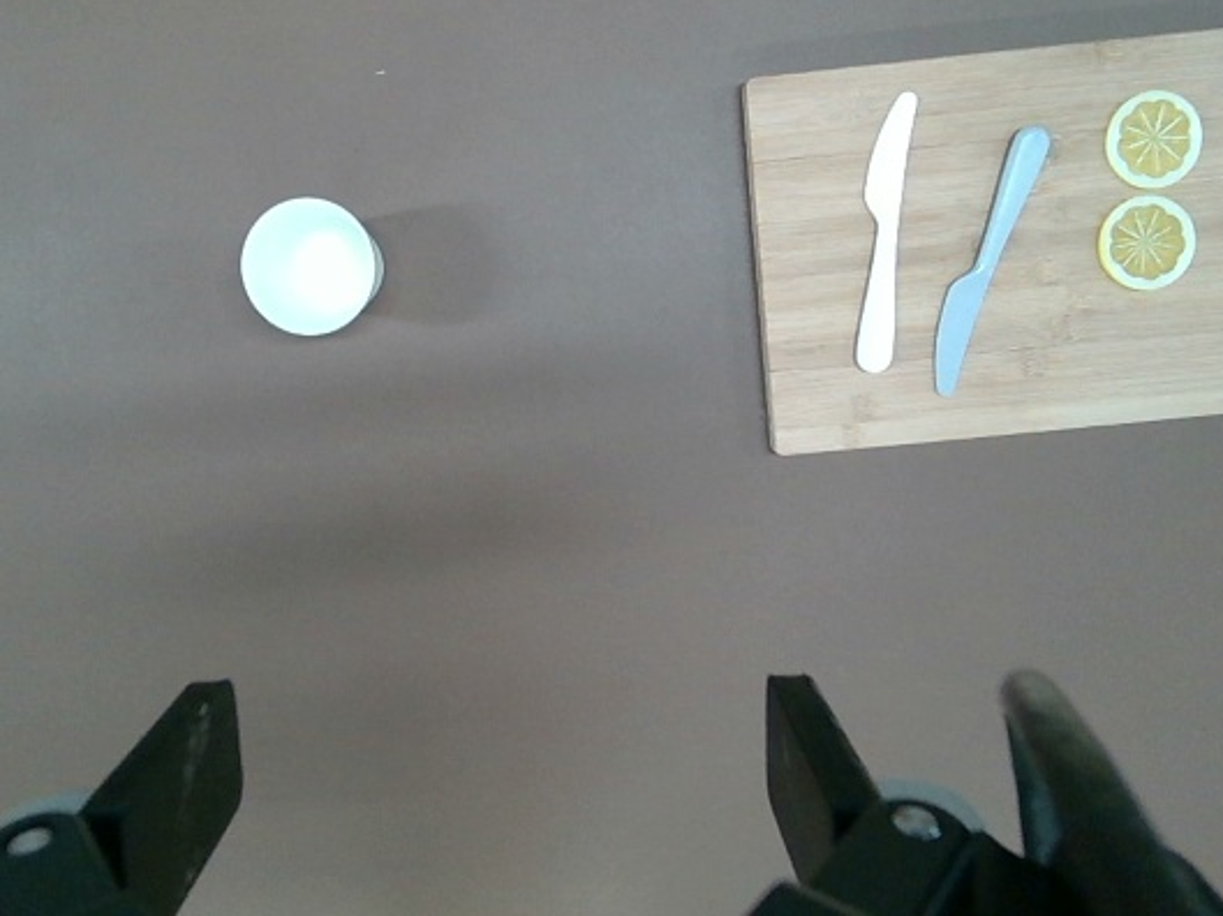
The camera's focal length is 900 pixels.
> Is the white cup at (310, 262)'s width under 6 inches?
Yes.
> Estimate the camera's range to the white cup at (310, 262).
About 51.8 centimetres.
